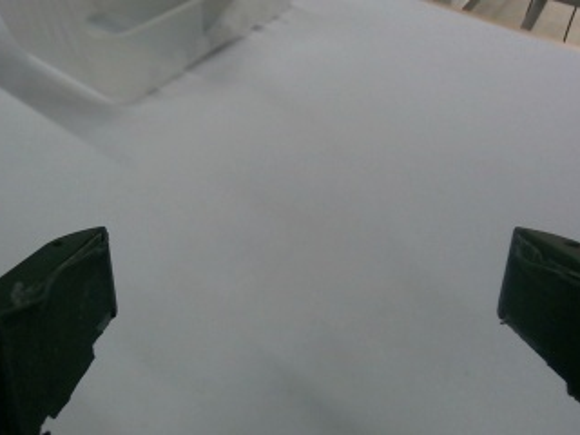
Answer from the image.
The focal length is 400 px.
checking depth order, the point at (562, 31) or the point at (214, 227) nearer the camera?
The point at (214, 227).
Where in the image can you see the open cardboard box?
Open cardboard box not found.
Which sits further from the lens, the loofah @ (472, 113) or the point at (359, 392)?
Not visible.
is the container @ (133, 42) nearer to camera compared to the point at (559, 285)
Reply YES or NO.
NO.
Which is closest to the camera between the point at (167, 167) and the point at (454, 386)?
The point at (454, 386).
